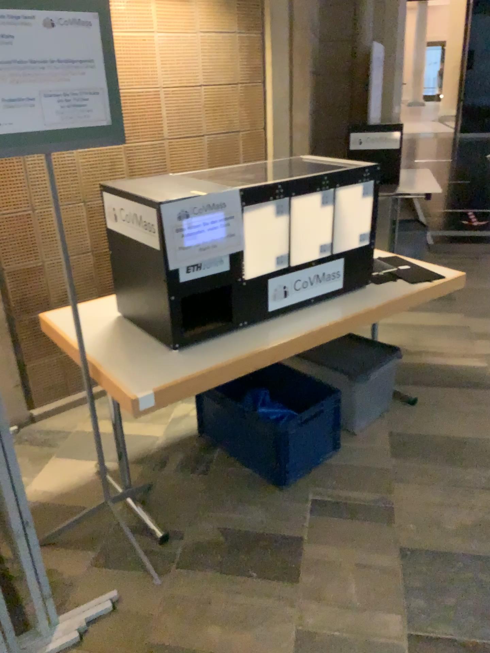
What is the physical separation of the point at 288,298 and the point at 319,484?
2.69 feet

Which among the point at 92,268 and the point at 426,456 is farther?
the point at 92,268

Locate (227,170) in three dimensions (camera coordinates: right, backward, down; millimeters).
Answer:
(-67, -2197, -597)

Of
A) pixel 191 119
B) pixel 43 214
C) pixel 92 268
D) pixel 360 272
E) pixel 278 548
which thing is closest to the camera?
pixel 278 548

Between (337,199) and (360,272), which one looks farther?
(360,272)

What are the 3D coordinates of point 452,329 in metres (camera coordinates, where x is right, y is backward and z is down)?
(1.38, -3.64, 0.06)

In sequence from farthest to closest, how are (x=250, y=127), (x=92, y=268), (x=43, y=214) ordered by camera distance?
(x=250, y=127) > (x=92, y=268) > (x=43, y=214)

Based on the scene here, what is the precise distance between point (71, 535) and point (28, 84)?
159 centimetres

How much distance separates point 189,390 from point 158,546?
705 millimetres

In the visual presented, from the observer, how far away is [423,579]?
72.8 inches

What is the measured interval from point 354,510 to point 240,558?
0.51 metres

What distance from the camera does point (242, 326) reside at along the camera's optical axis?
6.68ft

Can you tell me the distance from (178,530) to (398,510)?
0.86 metres

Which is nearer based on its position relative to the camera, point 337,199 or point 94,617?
point 94,617

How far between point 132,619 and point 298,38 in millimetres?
3108

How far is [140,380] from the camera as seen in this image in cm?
169

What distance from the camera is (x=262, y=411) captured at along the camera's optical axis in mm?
2432

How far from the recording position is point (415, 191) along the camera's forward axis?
4719mm

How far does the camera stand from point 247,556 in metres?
1.97

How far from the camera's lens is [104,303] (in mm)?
2420

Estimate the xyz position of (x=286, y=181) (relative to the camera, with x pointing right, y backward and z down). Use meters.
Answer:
(0.15, -1.99, -0.50)

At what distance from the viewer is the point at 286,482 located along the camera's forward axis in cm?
230

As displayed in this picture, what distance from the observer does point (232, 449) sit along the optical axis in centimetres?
250
